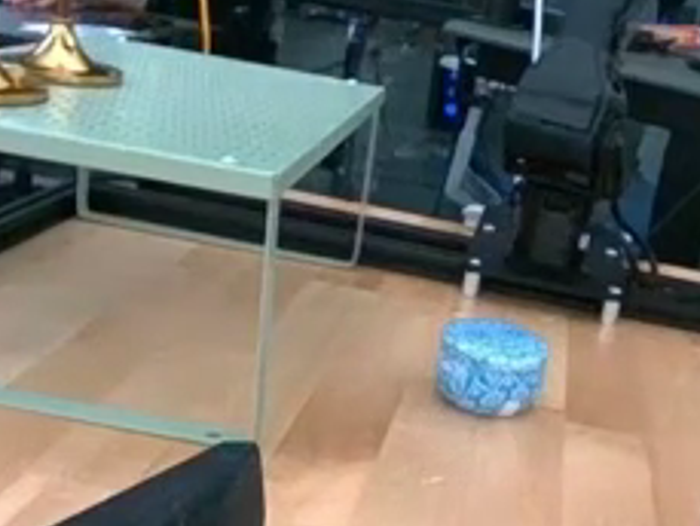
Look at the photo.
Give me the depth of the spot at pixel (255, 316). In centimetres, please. approximately 64.3 centimetres
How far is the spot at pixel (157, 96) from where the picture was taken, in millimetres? approximately 564 millimetres
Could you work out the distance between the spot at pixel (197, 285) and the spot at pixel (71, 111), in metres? approximately 0.208 metres
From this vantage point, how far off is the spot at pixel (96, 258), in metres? approximately 0.708 metres
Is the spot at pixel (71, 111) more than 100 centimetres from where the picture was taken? no
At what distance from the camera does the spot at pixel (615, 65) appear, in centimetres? approximately 70.2 centimetres
